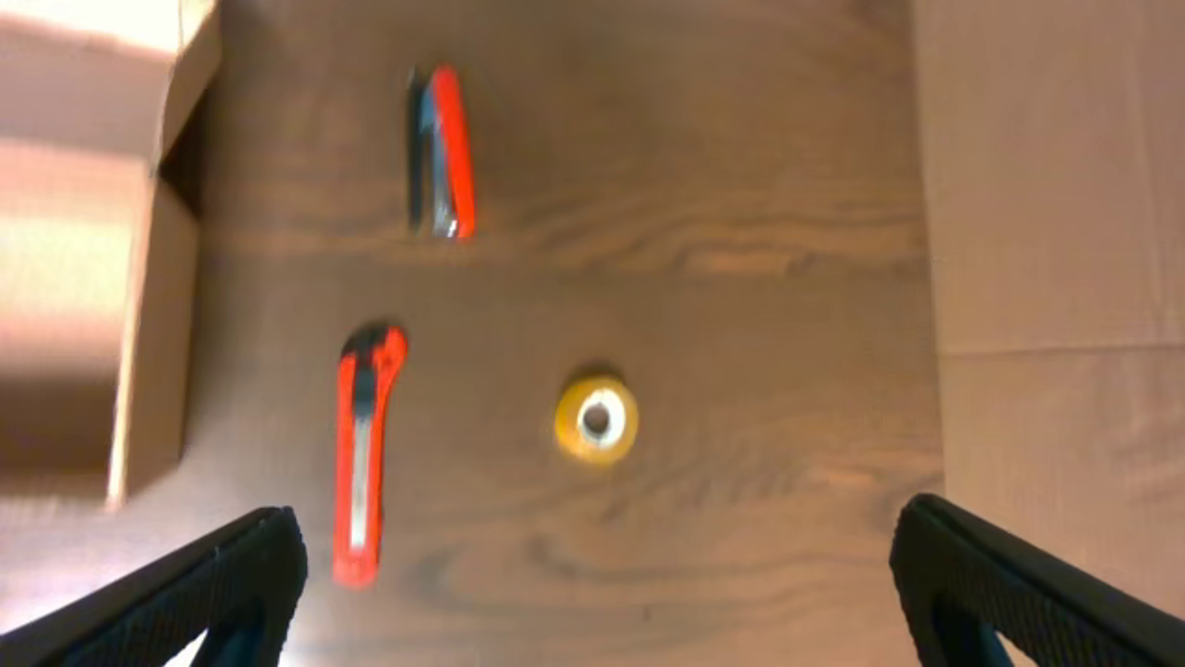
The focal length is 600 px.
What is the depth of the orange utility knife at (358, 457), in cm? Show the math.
Real size ≈ 15.3 cm
Edge pixels: (342, 583), (377, 324)
Apparent size = √((377 − 342)² + (583 − 324)²) = 261 px
Depth = focal length × real size ÷ apparent size = 600 × 15.3 ÷ 261 = 35.2 cm
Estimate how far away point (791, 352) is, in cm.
49.6
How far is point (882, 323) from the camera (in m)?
0.538
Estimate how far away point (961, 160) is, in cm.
54.4
